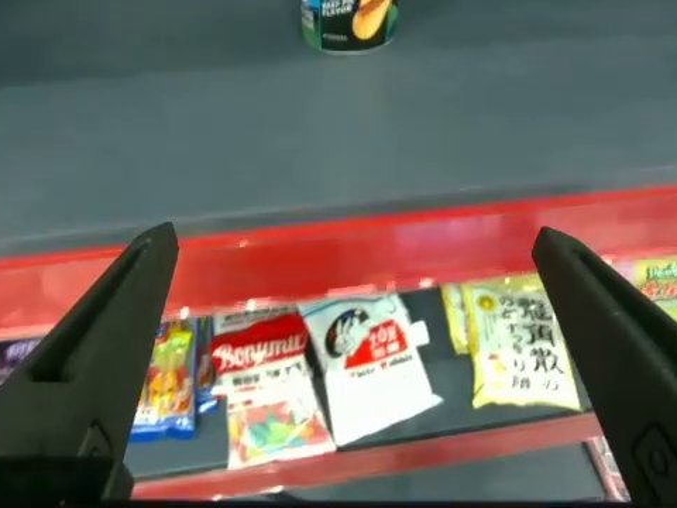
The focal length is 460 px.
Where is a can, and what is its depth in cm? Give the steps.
Position in the image: (347, 26)
Edge pixels: (302, 26), (394, 26)
Apparent span = 394 - 302 = 92 px
Actual span: about 6.1 cm
Depth = focal length * actual span / apparent span = 460 * 6.1 / 92 = 30.5 cm
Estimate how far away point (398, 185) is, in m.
0.223
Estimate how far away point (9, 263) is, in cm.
20.8
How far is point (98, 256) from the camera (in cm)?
21.0
